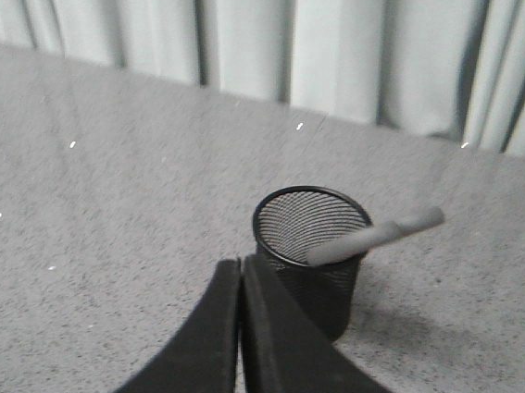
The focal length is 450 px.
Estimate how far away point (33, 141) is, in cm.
59.5
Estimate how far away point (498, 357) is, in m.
0.353
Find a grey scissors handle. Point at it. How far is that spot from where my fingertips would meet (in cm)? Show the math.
Where the fingertips would meet: pixel (247, 290), depth ≈ 11.7 cm
Grey scissors handle: pixel (376, 236), depth ≈ 23.3 cm
Forward = object depth − fingertip depth = 23.3 − 11.7 = 11.6 cm
Right of the fingertips ≈ 6.7 cm
Down from the fingertips ≈ 0.3 cm
Straight-line distance = √(forward² + right² + down²) = √(11.6² + 6.7² + 0.3²) = 13.4 cm
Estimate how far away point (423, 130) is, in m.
0.664
